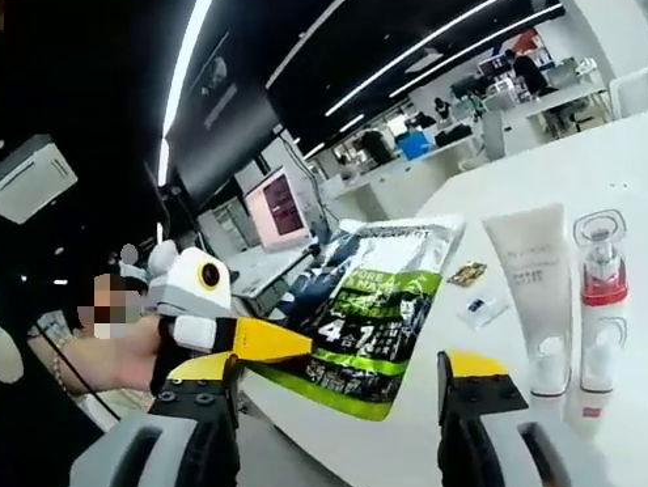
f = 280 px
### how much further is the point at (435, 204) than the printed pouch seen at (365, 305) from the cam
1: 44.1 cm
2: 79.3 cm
2

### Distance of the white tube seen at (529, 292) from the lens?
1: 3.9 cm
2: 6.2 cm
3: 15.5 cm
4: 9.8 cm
3

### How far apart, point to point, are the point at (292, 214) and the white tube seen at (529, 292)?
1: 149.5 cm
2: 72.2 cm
2

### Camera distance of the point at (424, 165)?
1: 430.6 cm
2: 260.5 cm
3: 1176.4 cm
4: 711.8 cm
2

